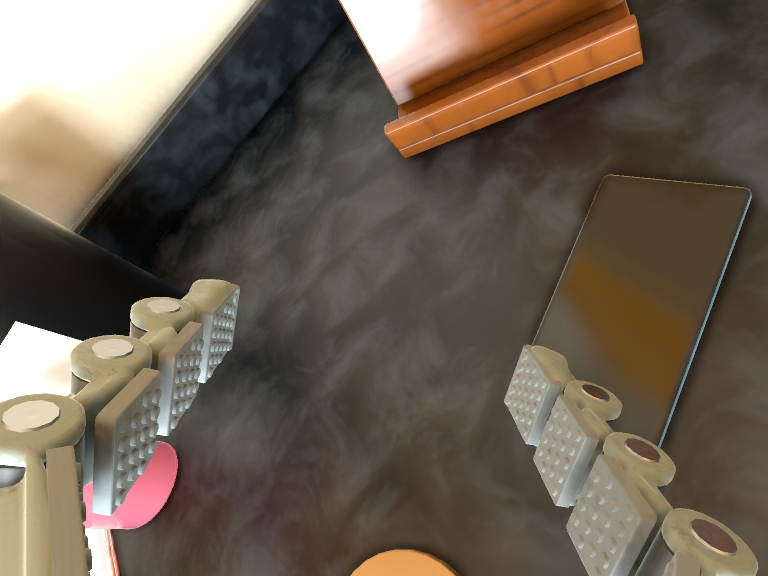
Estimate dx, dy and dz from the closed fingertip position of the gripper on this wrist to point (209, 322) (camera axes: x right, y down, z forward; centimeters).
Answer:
(-4.5, -1.3, -1.9)

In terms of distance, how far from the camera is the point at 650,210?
0.25m

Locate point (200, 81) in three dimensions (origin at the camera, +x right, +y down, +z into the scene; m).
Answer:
(-0.178, -0.200, 0.469)

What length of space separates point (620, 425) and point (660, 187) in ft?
0.41

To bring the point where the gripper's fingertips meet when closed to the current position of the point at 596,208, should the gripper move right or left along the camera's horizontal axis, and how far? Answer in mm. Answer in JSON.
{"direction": "right", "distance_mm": 120}

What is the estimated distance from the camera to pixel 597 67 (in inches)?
11.92

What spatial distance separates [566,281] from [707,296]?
0.210ft

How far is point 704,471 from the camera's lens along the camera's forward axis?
0.676 ft

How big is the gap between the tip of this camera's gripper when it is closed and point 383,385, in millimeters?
165

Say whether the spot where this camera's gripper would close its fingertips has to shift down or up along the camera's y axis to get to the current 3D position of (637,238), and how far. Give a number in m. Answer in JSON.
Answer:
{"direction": "up", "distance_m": 0.048}

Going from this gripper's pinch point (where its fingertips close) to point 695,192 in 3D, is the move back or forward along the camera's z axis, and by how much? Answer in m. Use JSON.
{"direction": "forward", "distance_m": 0.096}

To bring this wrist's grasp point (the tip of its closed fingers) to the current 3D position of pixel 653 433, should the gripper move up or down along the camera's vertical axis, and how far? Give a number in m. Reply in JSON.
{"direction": "down", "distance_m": 0.042}

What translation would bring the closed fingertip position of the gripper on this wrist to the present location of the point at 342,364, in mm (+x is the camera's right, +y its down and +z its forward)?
(-27, 30, 185)

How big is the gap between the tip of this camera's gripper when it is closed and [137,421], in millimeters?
73

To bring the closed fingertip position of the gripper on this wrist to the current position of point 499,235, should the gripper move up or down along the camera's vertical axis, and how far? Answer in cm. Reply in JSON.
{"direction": "up", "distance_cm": 5.6}

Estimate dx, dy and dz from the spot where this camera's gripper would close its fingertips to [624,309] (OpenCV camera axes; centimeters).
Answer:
(12.1, -1.2, 9.2)

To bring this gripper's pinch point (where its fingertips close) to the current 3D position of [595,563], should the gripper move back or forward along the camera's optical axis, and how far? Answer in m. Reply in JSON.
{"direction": "back", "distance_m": 0.047}

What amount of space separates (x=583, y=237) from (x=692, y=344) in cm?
7.7

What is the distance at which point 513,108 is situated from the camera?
13.07 inches

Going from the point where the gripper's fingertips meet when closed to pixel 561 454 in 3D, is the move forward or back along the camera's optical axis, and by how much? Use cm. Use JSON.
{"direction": "back", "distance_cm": 2.5}
